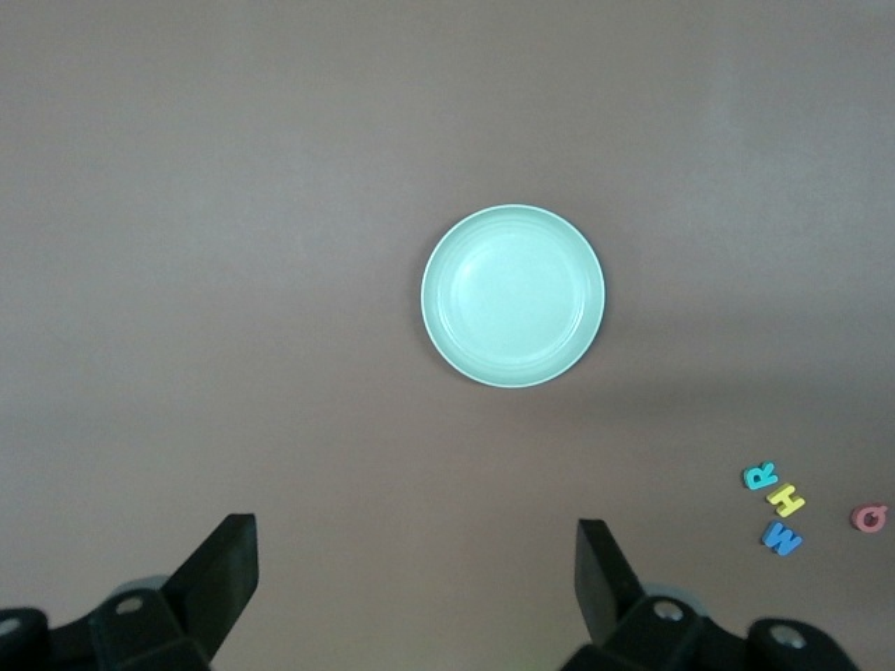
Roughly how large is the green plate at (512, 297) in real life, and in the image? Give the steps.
Actual size: about 20.0 cm
Edges: (471, 379), (553, 214)
Apparent size = sqrt((553 - 471)^2 + (379 - 214)^2) = 184 px
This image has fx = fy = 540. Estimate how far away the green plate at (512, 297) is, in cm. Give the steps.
Distance from the camera = focal length * actual size / apparent size = 540 * 20.0 / 184 = 58.7 cm
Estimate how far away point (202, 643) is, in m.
0.123
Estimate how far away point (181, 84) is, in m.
0.594
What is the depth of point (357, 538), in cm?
66.4
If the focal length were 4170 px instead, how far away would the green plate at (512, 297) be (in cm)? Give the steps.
Distance from the camera = focal length * actual size / apparent size = 4170 * 20.0 / 184 = 453.3 cm
